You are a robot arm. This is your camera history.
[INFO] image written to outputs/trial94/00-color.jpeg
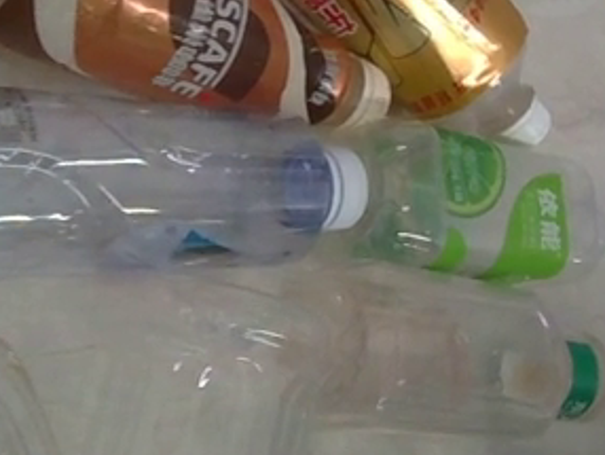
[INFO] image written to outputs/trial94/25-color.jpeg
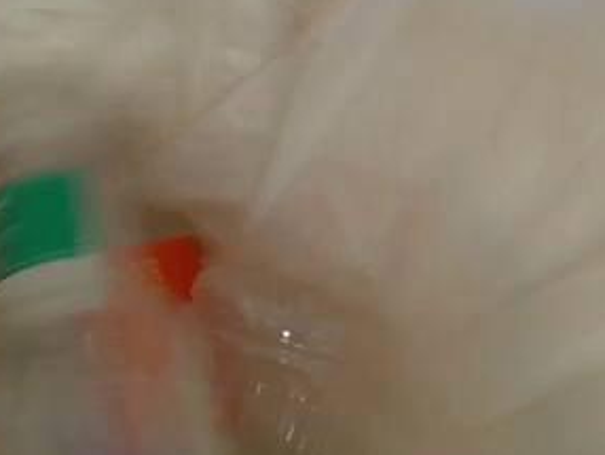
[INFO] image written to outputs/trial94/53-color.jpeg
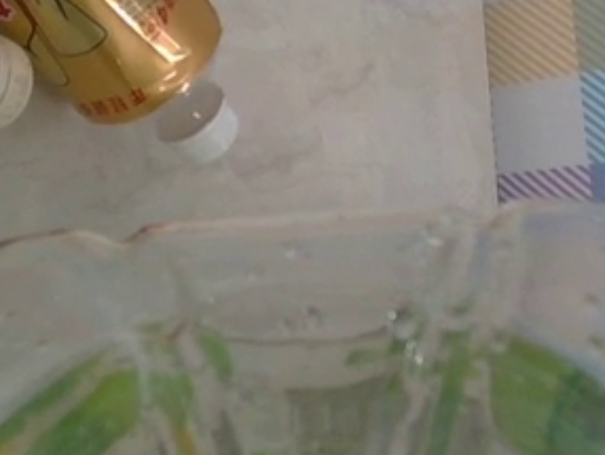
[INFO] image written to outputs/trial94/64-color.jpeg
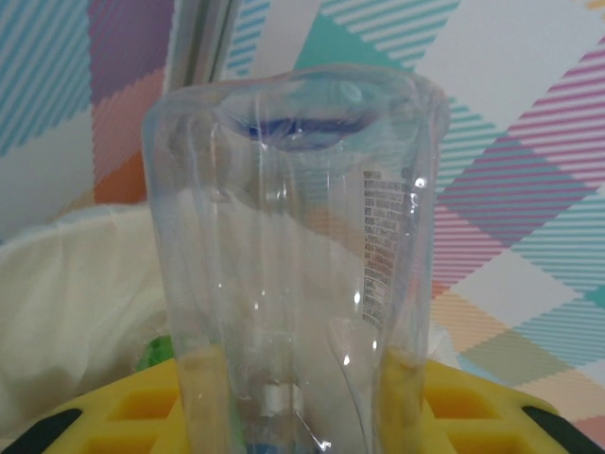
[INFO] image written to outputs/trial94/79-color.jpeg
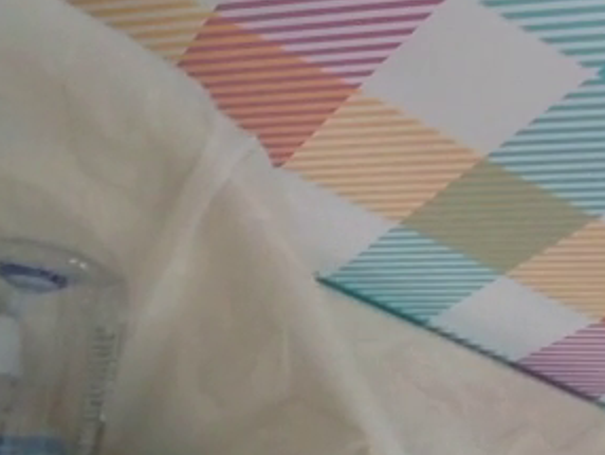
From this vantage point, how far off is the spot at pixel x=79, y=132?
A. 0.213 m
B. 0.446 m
A. 0.213 m
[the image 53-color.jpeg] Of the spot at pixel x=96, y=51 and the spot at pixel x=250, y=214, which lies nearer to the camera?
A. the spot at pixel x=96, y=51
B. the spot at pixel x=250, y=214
A. the spot at pixel x=96, y=51
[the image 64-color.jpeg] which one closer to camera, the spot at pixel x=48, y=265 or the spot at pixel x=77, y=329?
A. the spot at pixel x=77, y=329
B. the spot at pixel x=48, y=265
B. the spot at pixel x=48, y=265
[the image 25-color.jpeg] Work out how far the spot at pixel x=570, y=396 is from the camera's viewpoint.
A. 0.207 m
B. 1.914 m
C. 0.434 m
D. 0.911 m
A. 0.207 m
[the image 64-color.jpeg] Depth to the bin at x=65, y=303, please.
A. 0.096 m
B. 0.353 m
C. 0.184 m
C. 0.184 m
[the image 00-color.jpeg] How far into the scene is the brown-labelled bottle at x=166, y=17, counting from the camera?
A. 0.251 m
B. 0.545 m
A. 0.251 m
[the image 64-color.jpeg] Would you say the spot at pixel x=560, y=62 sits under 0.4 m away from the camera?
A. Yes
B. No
A. Yes
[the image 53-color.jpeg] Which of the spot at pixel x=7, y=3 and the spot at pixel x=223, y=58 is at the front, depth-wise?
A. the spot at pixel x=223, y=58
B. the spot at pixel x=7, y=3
B. the spot at pixel x=7, y=3
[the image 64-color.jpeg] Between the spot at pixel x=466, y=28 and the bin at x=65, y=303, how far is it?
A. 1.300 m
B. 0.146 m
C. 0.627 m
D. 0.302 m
D. 0.302 m
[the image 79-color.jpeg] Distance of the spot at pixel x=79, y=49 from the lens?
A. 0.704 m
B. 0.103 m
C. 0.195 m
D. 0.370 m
C. 0.195 m
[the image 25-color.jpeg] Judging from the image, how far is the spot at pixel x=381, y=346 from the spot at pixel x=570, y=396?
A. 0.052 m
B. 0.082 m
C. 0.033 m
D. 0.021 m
B. 0.082 m
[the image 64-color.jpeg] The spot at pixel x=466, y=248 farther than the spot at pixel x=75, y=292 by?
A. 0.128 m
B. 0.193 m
B. 0.193 m
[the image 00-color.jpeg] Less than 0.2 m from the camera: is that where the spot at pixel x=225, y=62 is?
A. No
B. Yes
A. No
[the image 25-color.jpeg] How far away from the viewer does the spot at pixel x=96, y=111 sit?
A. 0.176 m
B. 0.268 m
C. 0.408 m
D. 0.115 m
B. 0.268 m
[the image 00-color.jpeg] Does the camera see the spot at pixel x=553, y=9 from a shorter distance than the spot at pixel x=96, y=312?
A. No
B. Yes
A. No
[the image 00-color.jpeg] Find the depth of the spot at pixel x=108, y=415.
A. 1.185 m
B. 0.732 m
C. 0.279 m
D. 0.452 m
C. 0.279 m
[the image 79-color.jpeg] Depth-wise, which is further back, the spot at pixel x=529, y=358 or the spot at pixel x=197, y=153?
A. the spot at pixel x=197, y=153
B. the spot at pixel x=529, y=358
B. the spot at pixel x=529, y=358
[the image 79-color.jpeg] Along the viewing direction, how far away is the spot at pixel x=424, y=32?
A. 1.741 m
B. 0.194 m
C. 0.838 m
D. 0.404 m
D. 0.404 m
